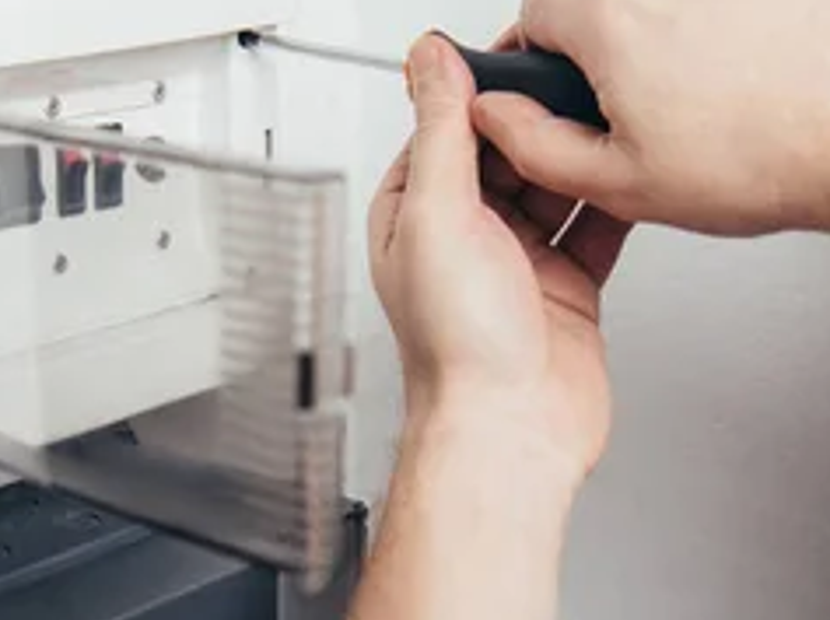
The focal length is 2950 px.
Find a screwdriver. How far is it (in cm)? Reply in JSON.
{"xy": [481, 64], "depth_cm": 100.3}
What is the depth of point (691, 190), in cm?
98.7
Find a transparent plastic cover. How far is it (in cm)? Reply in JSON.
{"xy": [106, 310], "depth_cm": 98.2}
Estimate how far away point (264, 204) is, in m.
0.877
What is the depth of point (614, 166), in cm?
98.6
